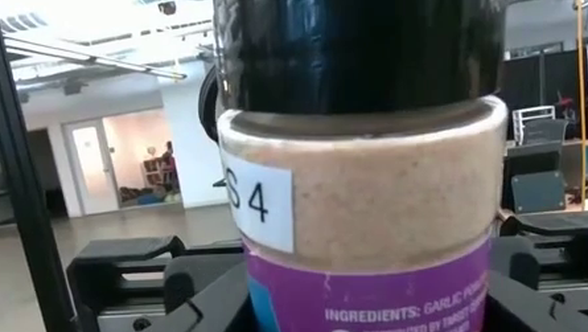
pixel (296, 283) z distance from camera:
6.4 cm.
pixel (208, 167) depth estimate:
546.6 cm.
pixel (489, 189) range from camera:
6.4 cm.
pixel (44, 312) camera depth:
64.9 cm.
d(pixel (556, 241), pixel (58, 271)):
70.0 cm.
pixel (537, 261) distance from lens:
12.4 cm.
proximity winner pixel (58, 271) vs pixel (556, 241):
Pixel (556, 241).
